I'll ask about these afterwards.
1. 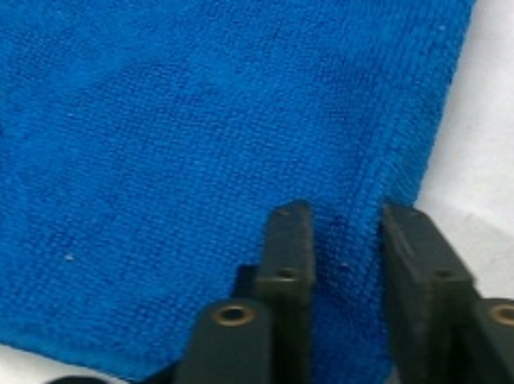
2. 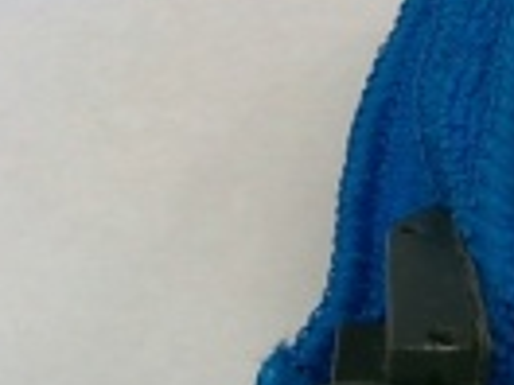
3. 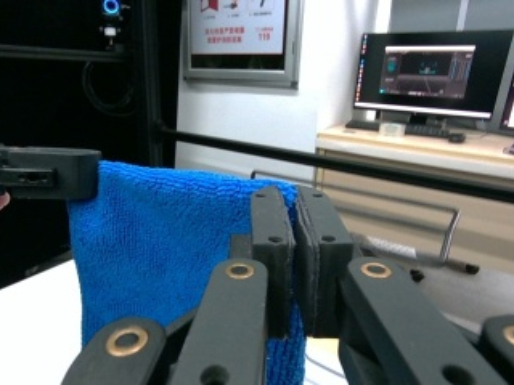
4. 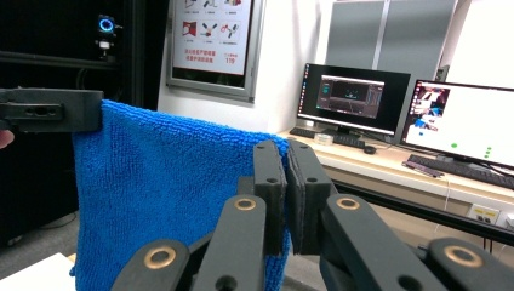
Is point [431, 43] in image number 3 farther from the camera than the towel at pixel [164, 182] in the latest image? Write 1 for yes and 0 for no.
1
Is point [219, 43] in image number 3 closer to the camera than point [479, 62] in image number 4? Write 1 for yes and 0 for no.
1
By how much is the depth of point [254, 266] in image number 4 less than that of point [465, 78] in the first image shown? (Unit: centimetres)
8.1cm
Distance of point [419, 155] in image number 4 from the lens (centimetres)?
141.4cm
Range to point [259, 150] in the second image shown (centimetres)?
18.7cm
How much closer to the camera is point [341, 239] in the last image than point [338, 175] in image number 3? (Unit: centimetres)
144.5cm
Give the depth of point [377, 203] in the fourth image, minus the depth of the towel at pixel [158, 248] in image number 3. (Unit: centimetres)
75.8cm
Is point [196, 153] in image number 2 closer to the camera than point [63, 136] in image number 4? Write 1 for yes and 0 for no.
1
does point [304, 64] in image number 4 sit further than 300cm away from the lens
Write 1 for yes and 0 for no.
0
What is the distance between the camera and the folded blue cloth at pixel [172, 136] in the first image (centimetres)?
12.4cm
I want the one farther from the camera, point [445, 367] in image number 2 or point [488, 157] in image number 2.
point [488, 157] in image number 2
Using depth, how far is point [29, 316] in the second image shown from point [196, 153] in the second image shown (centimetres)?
4.8cm
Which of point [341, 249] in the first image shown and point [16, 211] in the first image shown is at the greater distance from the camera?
point [16, 211] in the first image shown
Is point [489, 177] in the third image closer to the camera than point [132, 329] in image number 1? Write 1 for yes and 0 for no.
0
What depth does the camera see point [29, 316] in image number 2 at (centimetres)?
18.2cm
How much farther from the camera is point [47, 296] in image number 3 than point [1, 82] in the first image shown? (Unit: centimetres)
41.7cm
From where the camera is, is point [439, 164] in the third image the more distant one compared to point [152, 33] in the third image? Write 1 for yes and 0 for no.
0
